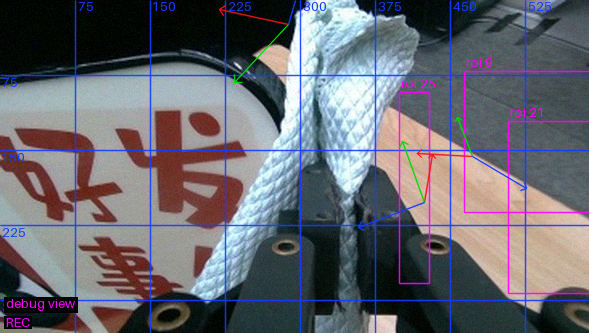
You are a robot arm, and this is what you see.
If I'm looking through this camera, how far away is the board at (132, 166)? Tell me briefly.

About 4.8 inches from the camera.

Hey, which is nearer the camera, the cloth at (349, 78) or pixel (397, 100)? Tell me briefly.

The cloth at (349, 78), I think.

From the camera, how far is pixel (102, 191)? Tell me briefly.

Roughly 5.2 inches.

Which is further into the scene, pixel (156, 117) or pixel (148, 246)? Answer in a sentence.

Pixel (148, 246) is deeper.

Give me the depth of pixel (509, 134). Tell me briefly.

44.2 inches from the camera.

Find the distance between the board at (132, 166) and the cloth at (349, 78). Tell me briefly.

Just about 3.1 inches.

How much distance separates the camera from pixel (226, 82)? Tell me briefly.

Around 3.9 inches.

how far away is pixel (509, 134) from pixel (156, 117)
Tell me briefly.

Roughly 49.9 inches.

